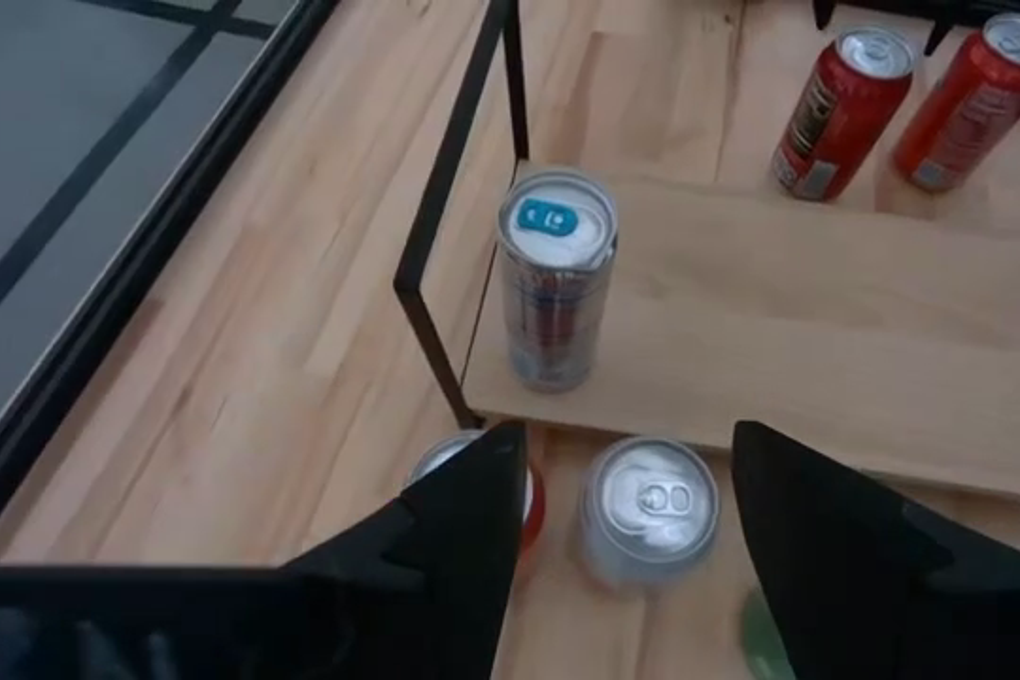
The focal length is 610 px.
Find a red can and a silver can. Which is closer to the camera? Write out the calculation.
Red can: at (1000, 74), depth ≈ 42.1 cm
Silver can: at (560, 208), depth ≈ 26.4 cm
Comparison: 26.4 < 42.1
Answer: silver can
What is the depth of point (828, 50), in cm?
41.9
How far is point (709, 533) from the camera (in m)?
0.262
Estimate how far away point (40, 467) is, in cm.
37.7
